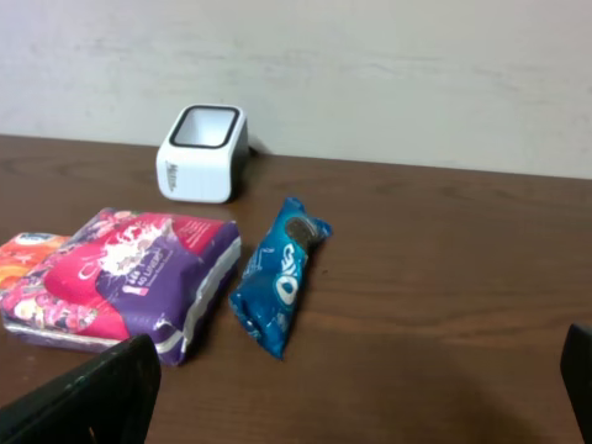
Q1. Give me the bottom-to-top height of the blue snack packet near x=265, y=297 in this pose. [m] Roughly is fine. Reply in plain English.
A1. It stands 0.04m high.

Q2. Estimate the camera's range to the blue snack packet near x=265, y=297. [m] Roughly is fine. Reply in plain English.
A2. 0.30m from the camera.

